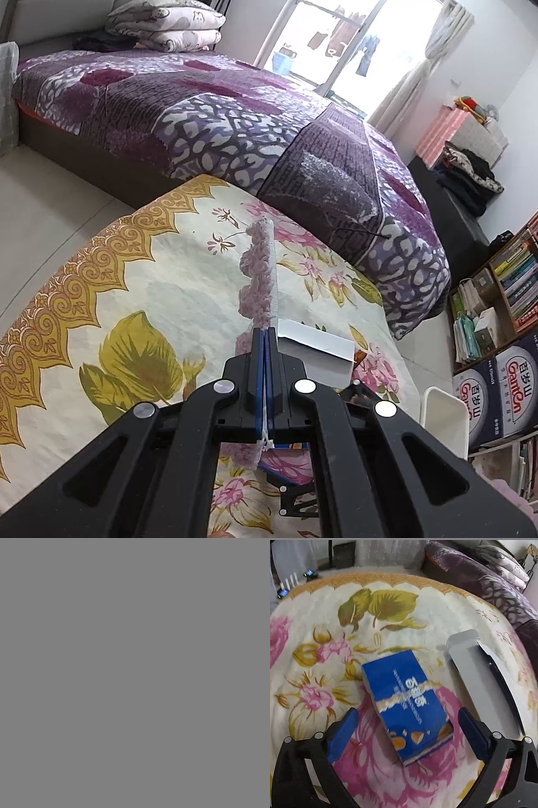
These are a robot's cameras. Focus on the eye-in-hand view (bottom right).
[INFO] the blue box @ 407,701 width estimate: 5.1 cm
